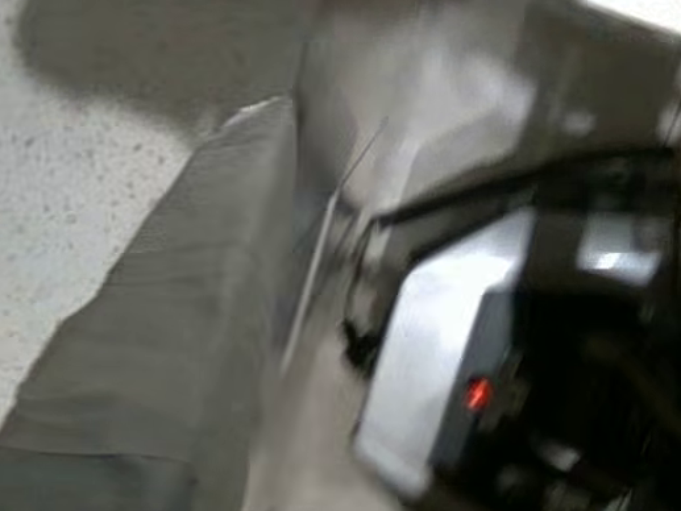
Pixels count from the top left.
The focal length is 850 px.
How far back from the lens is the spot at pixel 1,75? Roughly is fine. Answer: 30 centimeters
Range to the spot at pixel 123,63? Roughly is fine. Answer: 29 centimeters
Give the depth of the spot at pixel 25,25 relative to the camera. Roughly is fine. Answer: 29 centimeters
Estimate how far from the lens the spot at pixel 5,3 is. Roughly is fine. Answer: 29 centimeters
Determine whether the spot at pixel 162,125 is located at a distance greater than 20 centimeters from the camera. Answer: yes
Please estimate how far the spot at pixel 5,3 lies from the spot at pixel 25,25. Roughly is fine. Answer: 1 centimeter
